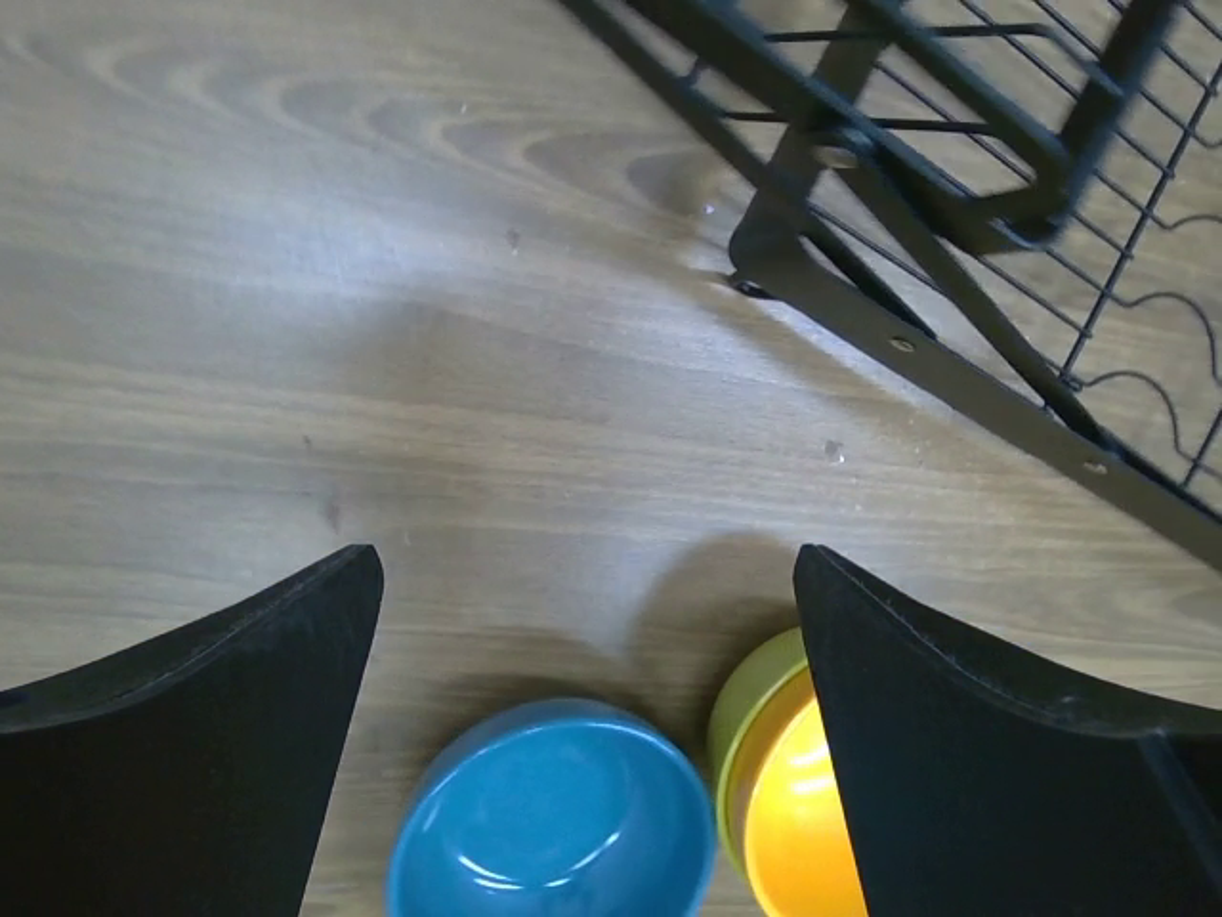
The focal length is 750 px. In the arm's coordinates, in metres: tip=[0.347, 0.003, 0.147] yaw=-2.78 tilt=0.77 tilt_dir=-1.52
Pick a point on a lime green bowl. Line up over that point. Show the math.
Lime green bowl: at (774, 660)
Spot straight below the gripper: (500, 471)
Error right in the image ≈ 0.094 m
Error up in the image ≈ -0.070 m
Image right, in the arm's axes = (cos(yaw), sin(yaw)) = (cos(-2.78), sin(-2.78)) = (-0.935, -0.354)
Image up, in the arm's axes = (-sin(yaw), cos(yaw)) = (0.354, -0.935)
Move = error right × image right + error up × image up = 0.094 × (-0.935, -0.354) + (-0.070) × (0.354, -0.935) = (-0.113, 0.032) m
New position = tip + move = (0.347, 0.003) + (-0.113, 0.032) = (0.234, 0.035) m
Distance to move = √((-0.113)² + 0.032²) = 0.117 m
Lined up already (within 0.02 m)? 0.117 ≥ 0.02, so no
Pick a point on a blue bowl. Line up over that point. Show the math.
Blue bowl: at (562, 810)
Spot straight below the gripper: (500, 471)
Error right in the image ≈ 0.020 m
Error up in the image ≈ -0.138 m
Image right, in the arm's axes = (cos(yaw), sin(yaw)) = (cos(-2.78), sin(-2.78)) = (-0.935, -0.354)
Image up, in the arm's axes = (-sin(yaw), cos(yaw)) = (0.354, -0.935)
Move = error right × image right + error up × image up = 0.020 × (-0.935, -0.354) + (-0.138) × (0.354, -0.935) = (-0.068, 0.122) m
New position = tip + move = (0.347, 0.003) + (-0.068, 0.122) = (0.279, 0.125) m
Distance to move = √((-0.068)² + 0.122²) = 0.140 m
Lined up already (within 0.02 m)? 0.140 ≥ 0.02, so no
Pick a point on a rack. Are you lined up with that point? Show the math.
Rack: at (978, 172)
Spot straight below the gripper: (500, 471)
Error right in the image ≈ 0.195 m
Error up in the image ≈ 0.113 m
Image right, in the arm's axes = (cos(yaw), sin(yaw)) = (cos(-2.78), sin(-2.78)) = (-0.935, -0.354)
Image up, in the arm's axes = (-sin(yaw), cos(yaw)) = (0.354, -0.935)
Move = error right × image right + error up × image up = 0.195 × (-0.935, -0.354) + 0.113 × (0.354, -0.935) = (-0.142, -0.175) m
New position = tip + move = (0.347, 0.003) + (-0.142, -0.175) = (0.205, -0.172) m
Distance to move = √((-0.142)² + (-0.175)²) = 0.225 m
Lined up (within 0.02 m)? 0.225 ≥ 0.02, so no
